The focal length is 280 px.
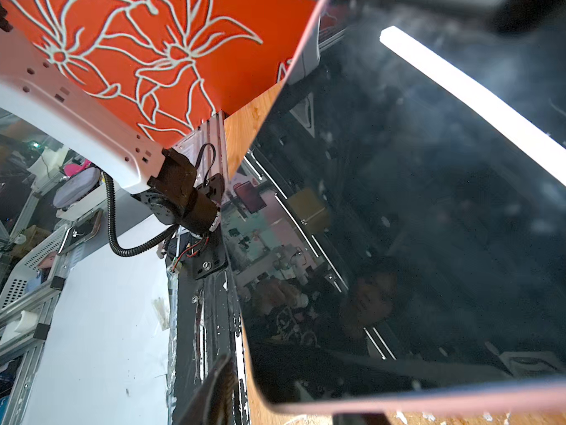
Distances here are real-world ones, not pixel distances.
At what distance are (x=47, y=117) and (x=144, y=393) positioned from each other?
0.360m

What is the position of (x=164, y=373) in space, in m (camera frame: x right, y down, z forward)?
(-0.170, 0.216, 0.407)

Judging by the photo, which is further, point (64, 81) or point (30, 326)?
point (30, 326)

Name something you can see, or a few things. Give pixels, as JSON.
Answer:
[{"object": "screen", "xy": [453, 224]}]

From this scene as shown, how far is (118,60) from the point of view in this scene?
0.575 meters

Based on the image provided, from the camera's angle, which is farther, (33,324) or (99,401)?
(33,324)

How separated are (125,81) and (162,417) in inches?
23.63

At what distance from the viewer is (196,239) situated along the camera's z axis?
0.490m

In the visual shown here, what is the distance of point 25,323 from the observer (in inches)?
25.54

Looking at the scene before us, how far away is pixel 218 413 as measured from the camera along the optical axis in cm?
7.2

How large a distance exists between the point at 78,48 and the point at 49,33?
4.7cm

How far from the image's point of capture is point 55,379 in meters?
0.528

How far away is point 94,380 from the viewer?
1.551 feet

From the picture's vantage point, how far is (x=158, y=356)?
426mm

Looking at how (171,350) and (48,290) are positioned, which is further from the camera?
(48,290)

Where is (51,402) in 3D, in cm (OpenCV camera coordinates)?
(-41.3, 31.6, 50.4)

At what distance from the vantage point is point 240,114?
633mm

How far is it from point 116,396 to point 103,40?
1.964 ft
